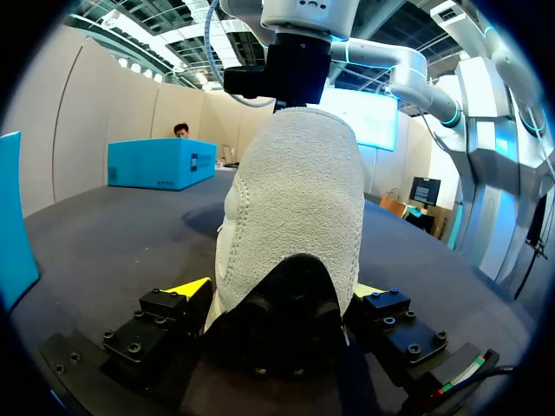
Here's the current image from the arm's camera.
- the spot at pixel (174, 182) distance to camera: 43 cm.
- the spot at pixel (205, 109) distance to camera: 232 cm.
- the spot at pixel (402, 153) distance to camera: 199 cm.
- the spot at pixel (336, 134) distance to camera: 9 cm.
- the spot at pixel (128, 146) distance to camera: 38 cm.
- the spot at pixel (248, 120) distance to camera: 227 cm.
